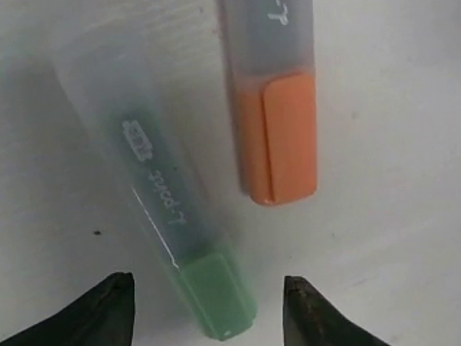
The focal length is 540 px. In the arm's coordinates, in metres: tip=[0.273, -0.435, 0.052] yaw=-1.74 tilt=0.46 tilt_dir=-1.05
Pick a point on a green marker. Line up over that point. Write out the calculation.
Green marker: at (100, 66)
Spot straight below the gripper: (177, 232)
Error right in the picture ≈ -0.016 m
Error up in the picture ≈ 0.052 m
Picture right, in the arm's axes = (cos(yaw), sin(yaw)) = (cos(-1.74), sin(-1.74)) = (-0.168, -0.986)
Picture up, in the arm's axes = (-sin(yaw), cos(yaw)) = (0.986, -0.168)
Move = error right × picture right + error up × picture up = -0.016 × (-0.168, -0.986) + 0.052 × (0.986, -0.168) = (0.054, 0.007) m
New position = tip + move = (0.273, -0.435) + (0.054, 0.007) = (0.327, -0.428) m
Length of the move = √(0.054² + 0.007²) = 0.054 m
Lined up before moving (within 0.02 m)? 0.054 ≥ 0.02, so no
